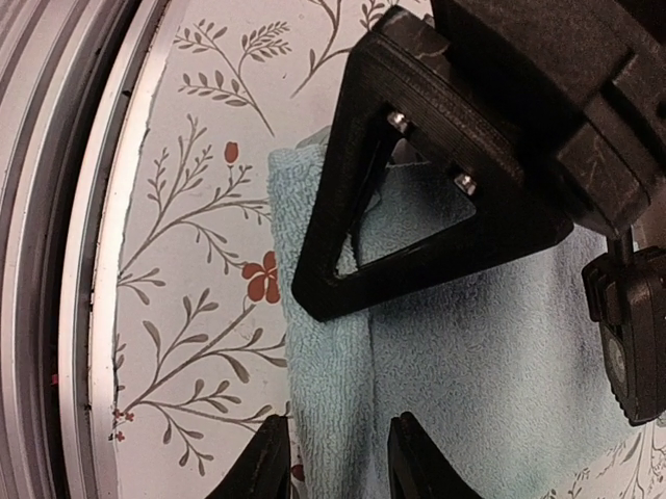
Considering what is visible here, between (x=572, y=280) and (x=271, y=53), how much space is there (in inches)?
6.84

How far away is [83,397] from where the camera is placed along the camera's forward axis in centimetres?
11.0

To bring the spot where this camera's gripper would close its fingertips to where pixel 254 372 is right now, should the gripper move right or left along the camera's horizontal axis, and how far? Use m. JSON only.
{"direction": "left", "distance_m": 0.030}

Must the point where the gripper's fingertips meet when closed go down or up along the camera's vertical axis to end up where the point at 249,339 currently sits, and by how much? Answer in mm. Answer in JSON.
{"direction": "up", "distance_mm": 19}

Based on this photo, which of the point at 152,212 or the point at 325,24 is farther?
the point at 325,24

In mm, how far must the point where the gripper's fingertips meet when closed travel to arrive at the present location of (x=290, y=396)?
34

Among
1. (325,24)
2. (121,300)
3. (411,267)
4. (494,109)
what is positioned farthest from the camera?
(325,24)

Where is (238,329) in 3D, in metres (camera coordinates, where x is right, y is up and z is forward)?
(-0.034, -0.030, 0.122)

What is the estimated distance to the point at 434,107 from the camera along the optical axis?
2.73 inches

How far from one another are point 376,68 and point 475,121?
0.97 inches

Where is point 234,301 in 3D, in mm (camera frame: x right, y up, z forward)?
(-36, -20, 122)

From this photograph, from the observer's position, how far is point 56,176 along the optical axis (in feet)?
0.385

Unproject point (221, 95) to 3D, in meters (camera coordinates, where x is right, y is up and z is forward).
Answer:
(-0.046, 0.061, 0.129)

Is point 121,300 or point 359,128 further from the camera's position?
point 121,300

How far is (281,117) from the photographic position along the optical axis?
13.3 cm

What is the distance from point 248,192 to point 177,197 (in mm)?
27

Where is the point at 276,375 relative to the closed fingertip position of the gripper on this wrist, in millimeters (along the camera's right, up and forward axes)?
(-23, 5, 29)

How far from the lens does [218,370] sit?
11.9 centimetres

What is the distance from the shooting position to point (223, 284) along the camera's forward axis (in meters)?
0.122

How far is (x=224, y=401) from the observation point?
4.63 inches

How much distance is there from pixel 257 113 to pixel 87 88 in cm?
8.5

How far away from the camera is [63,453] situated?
4.14 inches

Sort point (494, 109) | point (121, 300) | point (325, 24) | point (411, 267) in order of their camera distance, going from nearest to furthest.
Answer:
point (494, 109) → point (411, 267) → point (121, 300) → point (325, 24)

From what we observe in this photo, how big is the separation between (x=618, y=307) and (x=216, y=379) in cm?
13.3

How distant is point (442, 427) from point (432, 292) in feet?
0.183

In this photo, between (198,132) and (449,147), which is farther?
(198,132)

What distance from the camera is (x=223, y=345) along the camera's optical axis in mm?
120
